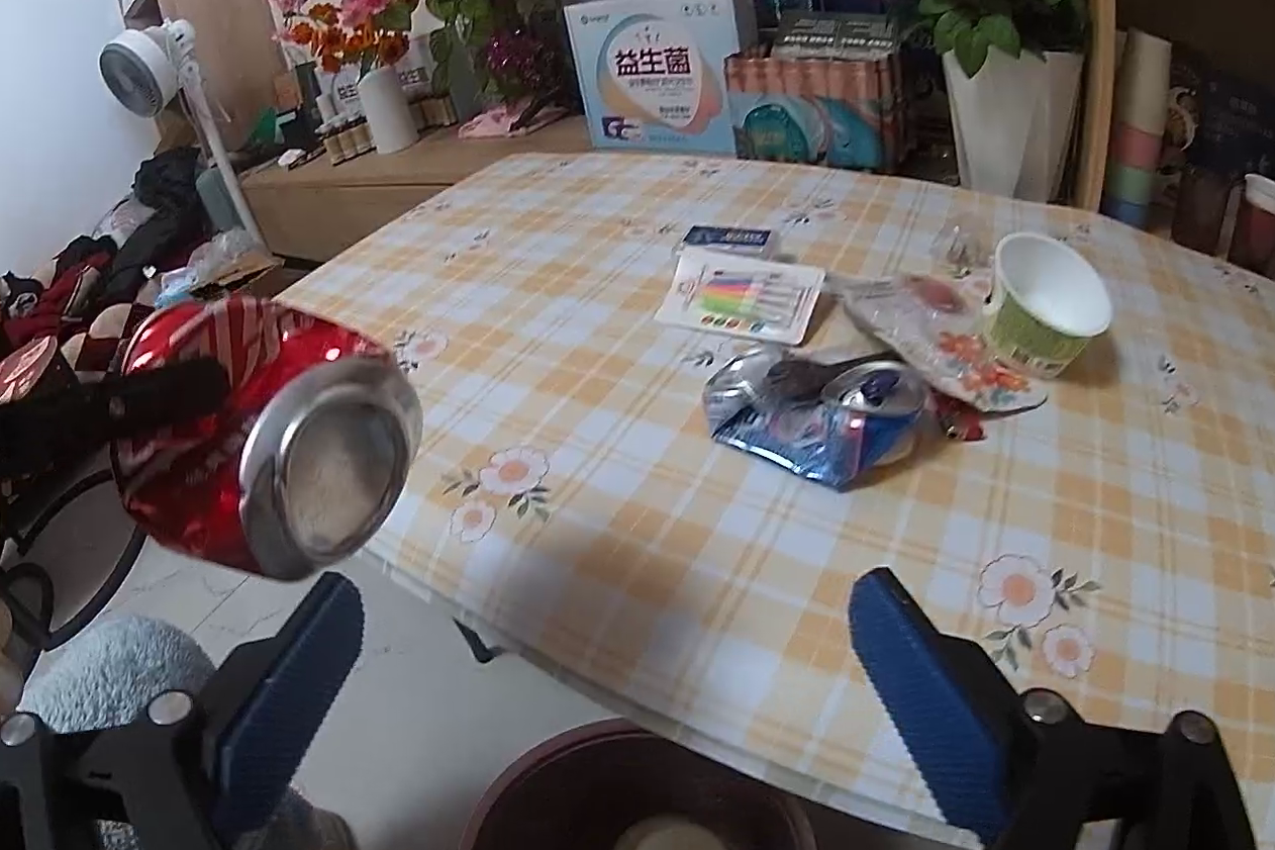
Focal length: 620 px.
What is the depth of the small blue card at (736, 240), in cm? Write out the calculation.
True span: about 6.7 cm
Opposite edges: (683, 237), (769, 242)
Apparent span = sqrt((769 - 683)^2 + (242 - 237)^2) = 86 px
Distance from the camera = focal length * true span / apparent span = 620 * 6.7 / 86 = 48.3 cm
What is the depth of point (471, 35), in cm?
106.2
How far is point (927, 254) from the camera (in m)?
0.46
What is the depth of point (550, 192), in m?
0.70
